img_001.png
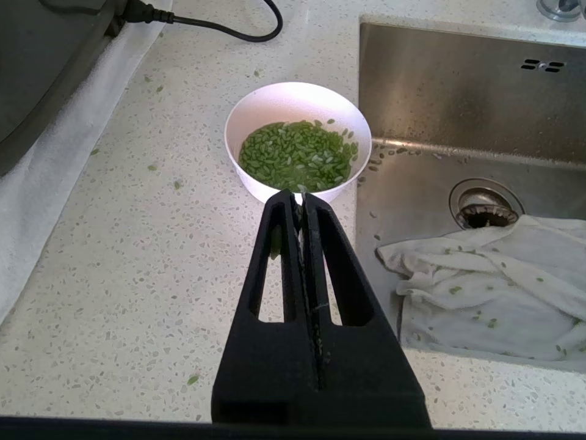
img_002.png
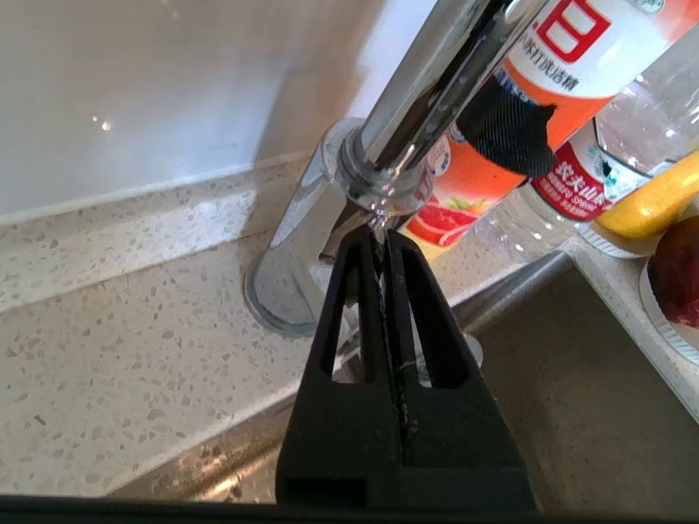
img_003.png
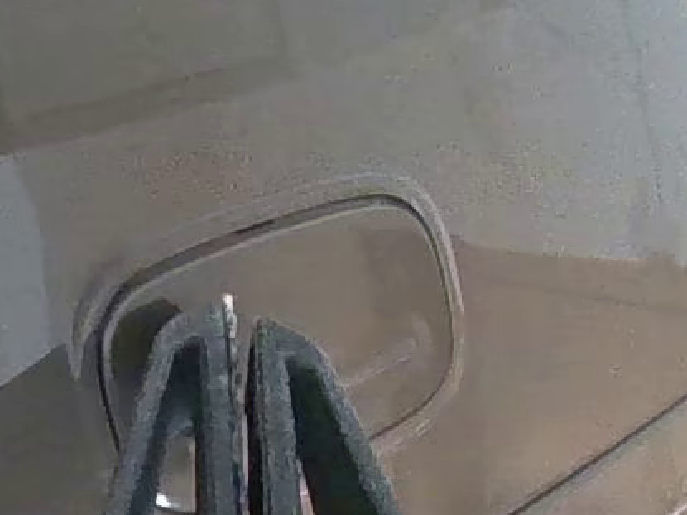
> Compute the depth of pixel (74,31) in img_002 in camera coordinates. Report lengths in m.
0.127 m
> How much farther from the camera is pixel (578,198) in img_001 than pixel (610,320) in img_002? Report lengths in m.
0.231 m
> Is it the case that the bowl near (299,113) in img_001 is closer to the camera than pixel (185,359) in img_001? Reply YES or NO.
NO
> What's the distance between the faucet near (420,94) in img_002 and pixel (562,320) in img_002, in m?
0.327 m
